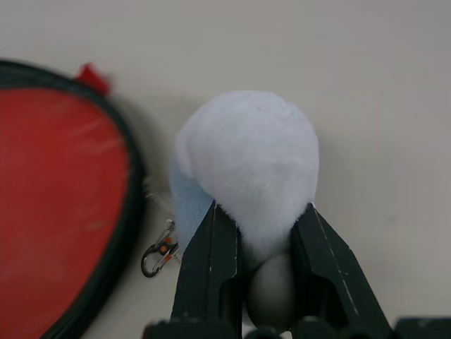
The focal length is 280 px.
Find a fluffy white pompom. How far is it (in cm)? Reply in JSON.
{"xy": [250, 170], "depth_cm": 6.8}
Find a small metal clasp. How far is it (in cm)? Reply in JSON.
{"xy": [156, 256], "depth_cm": 15.8}
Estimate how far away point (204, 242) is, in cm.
6.6
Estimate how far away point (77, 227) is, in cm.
15.3
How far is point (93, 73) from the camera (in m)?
0.200
